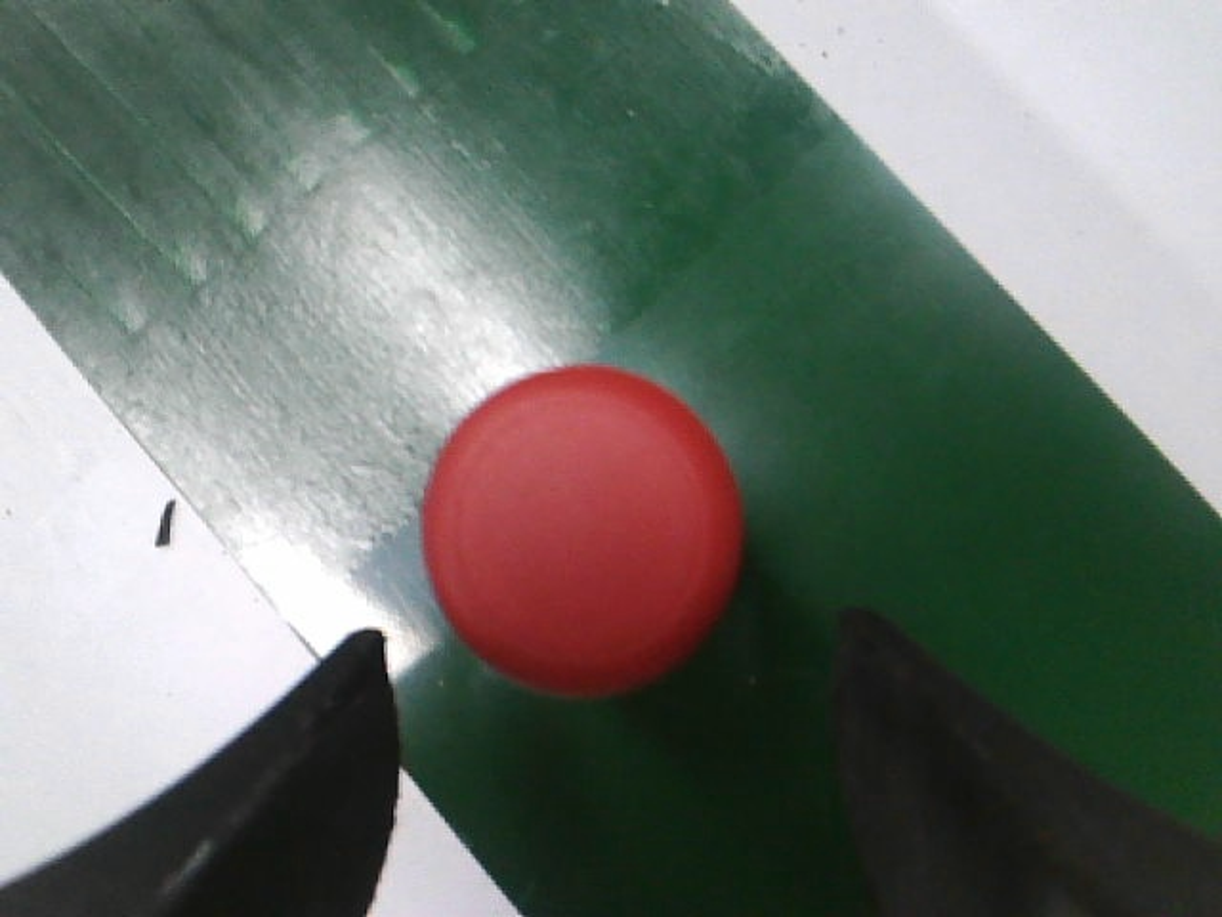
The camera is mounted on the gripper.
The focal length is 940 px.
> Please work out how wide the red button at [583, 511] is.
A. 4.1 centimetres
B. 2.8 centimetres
A.
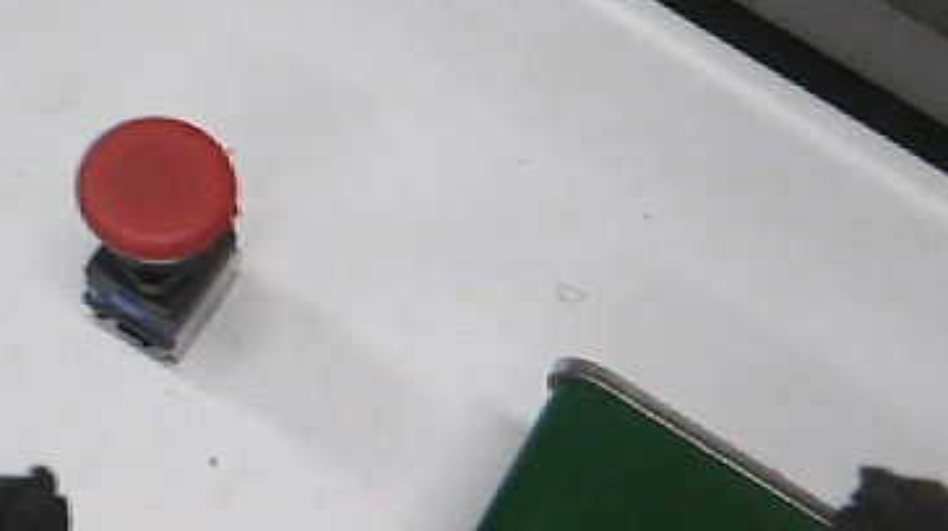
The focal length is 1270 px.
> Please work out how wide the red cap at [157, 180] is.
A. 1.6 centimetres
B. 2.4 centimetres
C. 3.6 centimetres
C.
